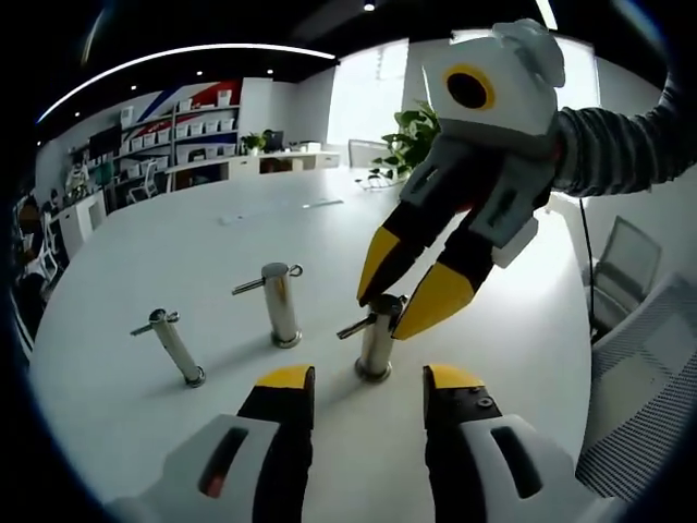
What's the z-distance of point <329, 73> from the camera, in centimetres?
337.0 cm from the camera.
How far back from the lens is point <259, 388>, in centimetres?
I'd say 7.8 cm.
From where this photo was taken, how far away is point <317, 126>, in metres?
Somewhere near 4.050 m.
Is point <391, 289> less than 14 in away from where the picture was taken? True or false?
True
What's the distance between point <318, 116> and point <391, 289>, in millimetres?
It's about 4922 mm.
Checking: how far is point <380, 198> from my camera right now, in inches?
24.4 in.
